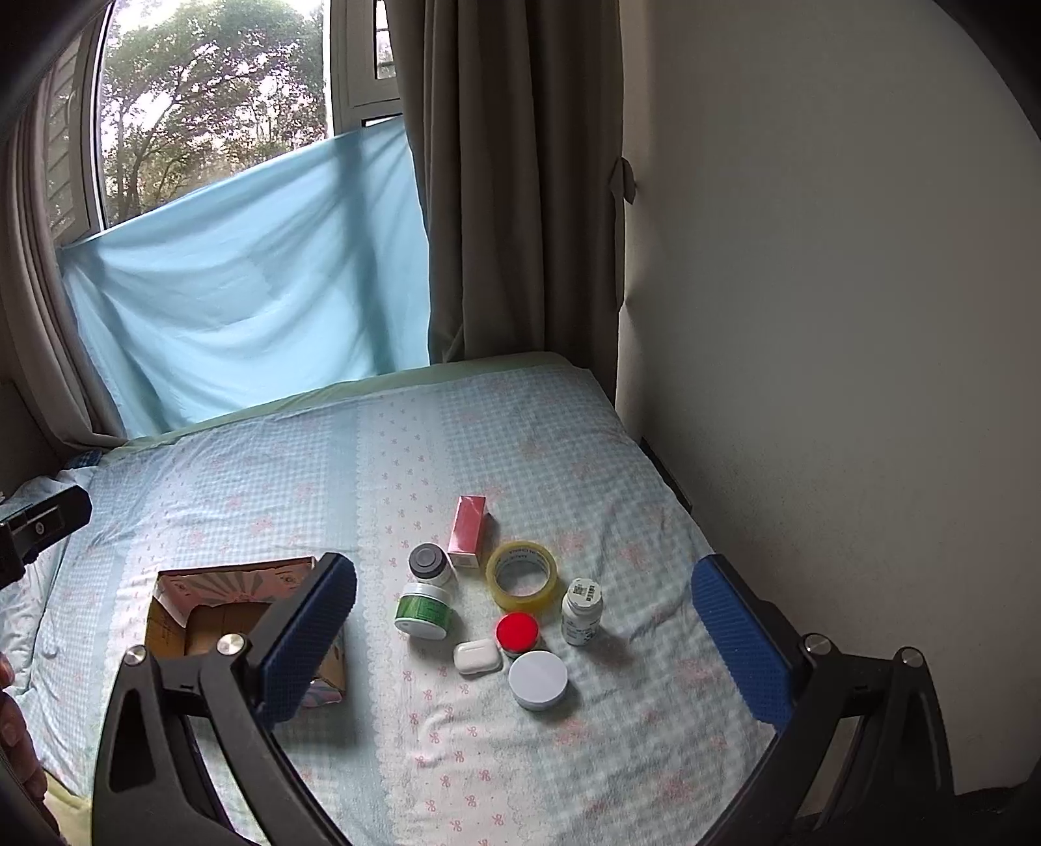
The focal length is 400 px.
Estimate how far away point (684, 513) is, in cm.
60.9
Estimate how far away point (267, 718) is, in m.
0.056
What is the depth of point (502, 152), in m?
0.670
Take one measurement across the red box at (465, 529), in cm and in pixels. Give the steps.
Physical span ≈ 11.0 cm
Endpoints: (461, 567), (469, 495)
Span in pixels = √((469 - 461)² + (567 - 495)²) = 72 px
